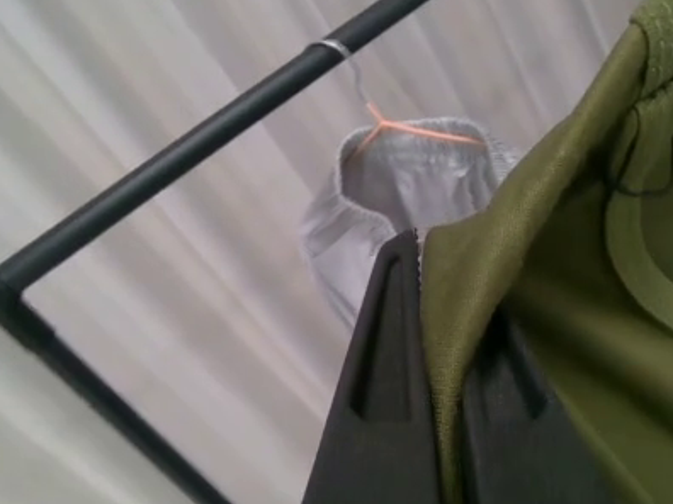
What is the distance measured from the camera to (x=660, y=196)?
12.8cm

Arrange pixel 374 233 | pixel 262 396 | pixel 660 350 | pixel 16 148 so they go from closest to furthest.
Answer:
pixel 660 350 < pixel 374 233 < pixel 16 148 < pixel 262 396

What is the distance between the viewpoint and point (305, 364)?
46.41 inches

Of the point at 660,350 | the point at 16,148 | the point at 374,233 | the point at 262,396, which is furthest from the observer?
the point at 262,396

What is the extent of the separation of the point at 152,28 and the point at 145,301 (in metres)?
0.486

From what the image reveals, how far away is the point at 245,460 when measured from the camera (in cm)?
116.2

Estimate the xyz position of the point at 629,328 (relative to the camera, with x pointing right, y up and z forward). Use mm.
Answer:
(69, -18, 123)

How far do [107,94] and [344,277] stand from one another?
2.040 feet

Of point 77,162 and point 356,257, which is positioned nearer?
point 356,257

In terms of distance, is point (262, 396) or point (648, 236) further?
point (262, 396)

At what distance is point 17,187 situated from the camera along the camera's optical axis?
93.7cm

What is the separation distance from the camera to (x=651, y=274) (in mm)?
125

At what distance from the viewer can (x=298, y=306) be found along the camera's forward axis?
3.780ft

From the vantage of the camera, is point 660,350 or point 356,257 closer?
point 660,350

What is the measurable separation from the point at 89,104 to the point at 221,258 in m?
0.350

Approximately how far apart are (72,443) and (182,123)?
0.630 meters

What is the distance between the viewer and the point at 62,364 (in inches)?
16.68

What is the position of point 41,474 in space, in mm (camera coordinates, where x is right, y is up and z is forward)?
(-540, -411, 1026)

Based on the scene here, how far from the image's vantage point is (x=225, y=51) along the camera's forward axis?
1.023 m

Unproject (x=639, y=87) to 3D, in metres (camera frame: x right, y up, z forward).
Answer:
(0.055, 0.030, 0.094)

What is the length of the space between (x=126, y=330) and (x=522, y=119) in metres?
0.993

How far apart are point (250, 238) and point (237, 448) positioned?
0.447 m

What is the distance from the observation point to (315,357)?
1.185 meters
